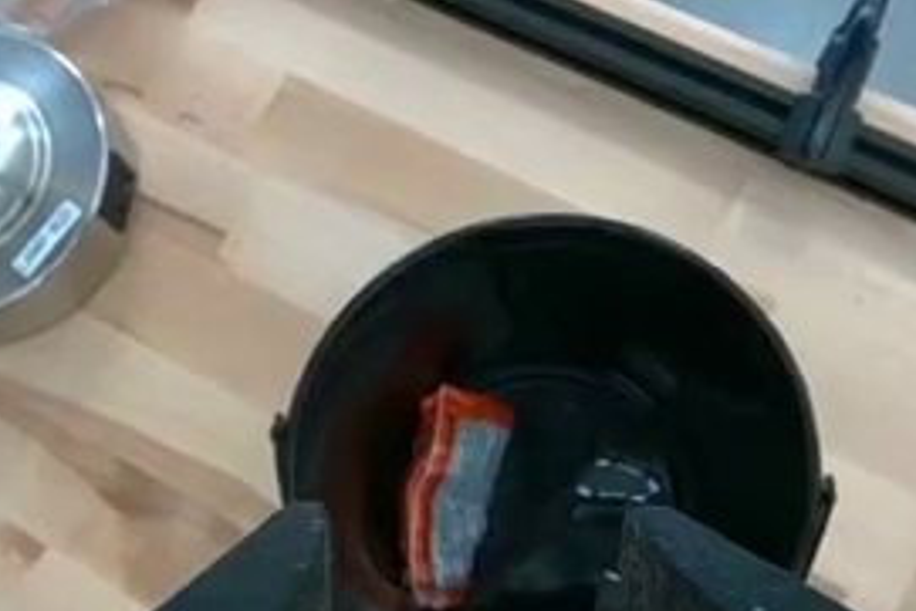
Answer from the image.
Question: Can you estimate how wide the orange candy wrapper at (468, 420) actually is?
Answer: 3 cm

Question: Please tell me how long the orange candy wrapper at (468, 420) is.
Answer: 8 cm

